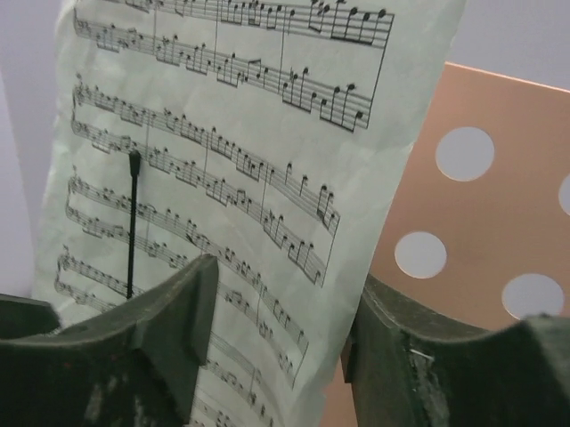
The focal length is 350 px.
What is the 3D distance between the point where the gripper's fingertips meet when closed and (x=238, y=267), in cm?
2.2

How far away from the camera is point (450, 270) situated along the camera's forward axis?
141 millimetres

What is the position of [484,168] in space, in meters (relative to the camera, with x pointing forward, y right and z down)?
(0.129, 0.074, -0.018)

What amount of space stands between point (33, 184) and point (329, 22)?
89.4cm

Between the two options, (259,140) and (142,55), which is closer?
(259,140)

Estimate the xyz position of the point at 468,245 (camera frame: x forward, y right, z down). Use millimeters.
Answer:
(136, 71, 12)

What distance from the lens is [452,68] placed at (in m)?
0.127

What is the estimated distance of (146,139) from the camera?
0.177 metres

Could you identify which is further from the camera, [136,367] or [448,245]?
[448,245]

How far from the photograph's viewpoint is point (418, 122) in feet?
0.302

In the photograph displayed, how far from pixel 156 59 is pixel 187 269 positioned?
103 mm

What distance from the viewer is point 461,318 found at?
0.143 metres

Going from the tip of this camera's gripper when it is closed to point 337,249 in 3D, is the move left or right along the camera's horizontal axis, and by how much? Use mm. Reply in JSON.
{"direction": "right", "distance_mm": 22}

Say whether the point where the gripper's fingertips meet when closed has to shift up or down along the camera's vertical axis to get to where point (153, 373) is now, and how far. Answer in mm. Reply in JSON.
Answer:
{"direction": "down", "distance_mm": 17}

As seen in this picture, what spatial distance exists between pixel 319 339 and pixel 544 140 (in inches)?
4.14

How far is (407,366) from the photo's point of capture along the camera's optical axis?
5.7 centimetres

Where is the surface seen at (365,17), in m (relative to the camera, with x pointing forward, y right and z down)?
(0.098, 0.022, -0.056)

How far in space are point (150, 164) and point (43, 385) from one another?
0.143m

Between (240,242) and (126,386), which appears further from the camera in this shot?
(240,242)

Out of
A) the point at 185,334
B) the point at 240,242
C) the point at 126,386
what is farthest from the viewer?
the point at 240,242

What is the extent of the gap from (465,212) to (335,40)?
80mm

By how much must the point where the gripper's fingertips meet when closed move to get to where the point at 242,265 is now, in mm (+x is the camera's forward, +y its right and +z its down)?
(11, -15, 3)

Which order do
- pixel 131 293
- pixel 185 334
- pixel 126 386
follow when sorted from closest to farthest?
pixel 126 386
pixel 185 334
pixel 131 293

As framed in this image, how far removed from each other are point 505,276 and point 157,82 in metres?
0.173

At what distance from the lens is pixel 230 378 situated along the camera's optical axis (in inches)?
7.34

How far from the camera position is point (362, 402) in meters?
0.095

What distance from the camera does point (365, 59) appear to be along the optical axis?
0.100 m
